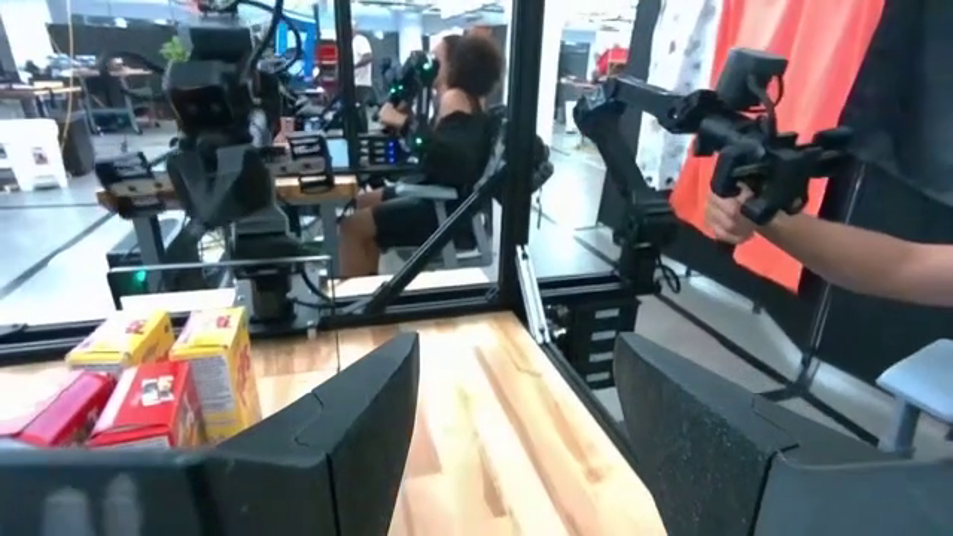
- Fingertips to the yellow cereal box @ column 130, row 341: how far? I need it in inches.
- approx. 14.7 in
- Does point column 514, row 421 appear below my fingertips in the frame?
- yes
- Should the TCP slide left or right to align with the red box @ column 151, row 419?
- left
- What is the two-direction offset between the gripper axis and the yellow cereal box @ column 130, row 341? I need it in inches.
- 10.8 in left and 4.6 in down
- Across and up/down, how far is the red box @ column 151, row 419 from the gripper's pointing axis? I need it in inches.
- 8.1 in left and 4.8 in down
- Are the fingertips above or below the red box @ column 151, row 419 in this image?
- above
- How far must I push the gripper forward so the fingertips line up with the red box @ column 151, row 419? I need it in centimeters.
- approx. 13.9 cm
